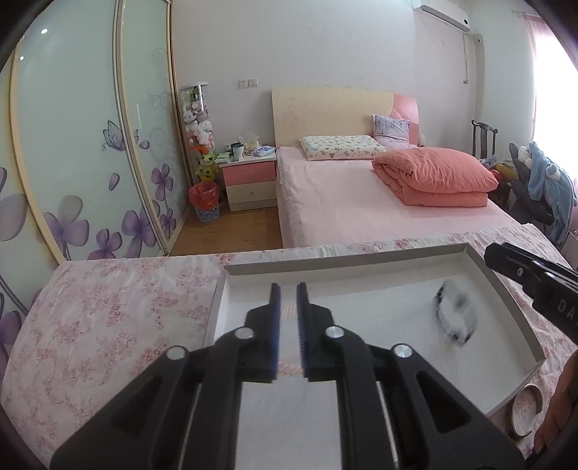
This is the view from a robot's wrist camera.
- depth check: point 200,55 vs the white tray near 404,259, which is farther
- point 200,55
- Please verify whether the lens is less than 0.4 ft from point 103,266.
- no
- Which is nearer in depth, point 296,149 or point 367,206?
- point 367,206
- How far back from the lens is point 205,226? A rough figure will do.
- about 6 ft
- From point 296,149, how far is the white tray near 404,259? A rough figure will do.
- about 6 ft
- Report the point-to-point distance between point 205,226 and point 332,213. A rough figure will do.
- about 4 ft
- I'm trying to figure out if point 188,127 or point 332,213 is closer to the camera. Which?
- point 332,213
